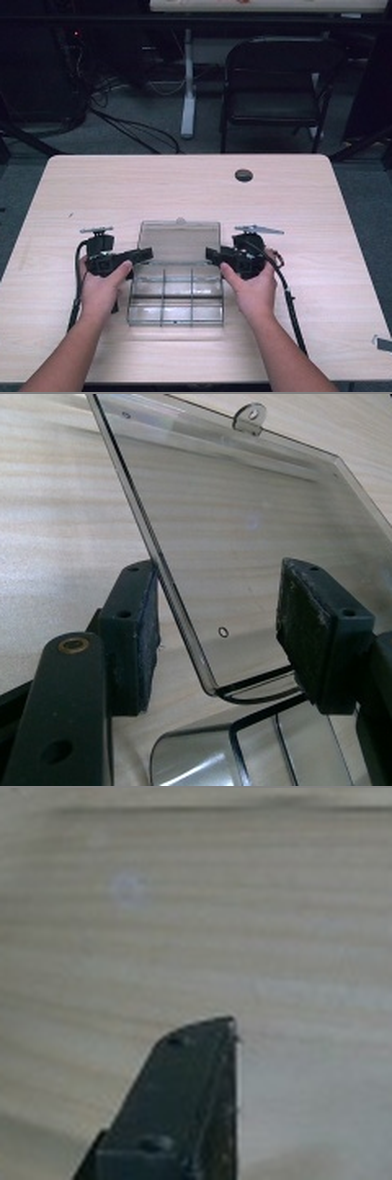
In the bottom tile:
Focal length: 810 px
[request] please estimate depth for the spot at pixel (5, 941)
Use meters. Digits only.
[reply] 0.238
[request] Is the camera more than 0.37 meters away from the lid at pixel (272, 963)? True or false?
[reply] false
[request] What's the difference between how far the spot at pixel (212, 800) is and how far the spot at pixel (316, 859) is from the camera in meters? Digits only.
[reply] 0.034
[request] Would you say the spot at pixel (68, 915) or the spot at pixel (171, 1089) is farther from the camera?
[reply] spot at pixel (68, 915)
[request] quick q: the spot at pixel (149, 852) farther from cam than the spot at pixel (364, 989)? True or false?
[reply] true
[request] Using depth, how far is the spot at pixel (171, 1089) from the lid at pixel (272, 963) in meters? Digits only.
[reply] 0.097
